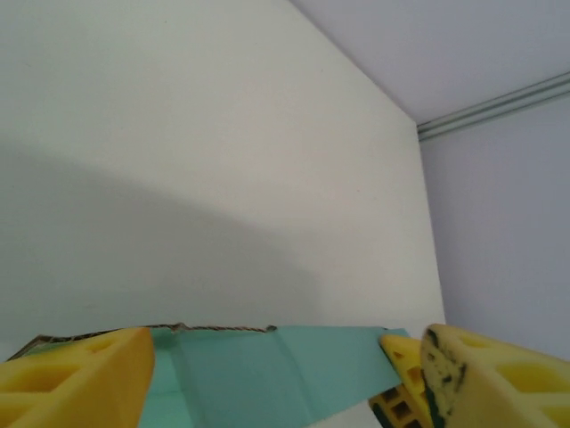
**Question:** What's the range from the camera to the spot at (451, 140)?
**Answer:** 0.750 meters

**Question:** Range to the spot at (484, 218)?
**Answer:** 0.685 meters

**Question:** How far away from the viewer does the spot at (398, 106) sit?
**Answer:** 0.697 meters

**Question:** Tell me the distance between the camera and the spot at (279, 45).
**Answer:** 0.405 meters

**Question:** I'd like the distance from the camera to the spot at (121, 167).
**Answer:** 0.230 meters

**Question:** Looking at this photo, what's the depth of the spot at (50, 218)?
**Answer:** 0.192 meters

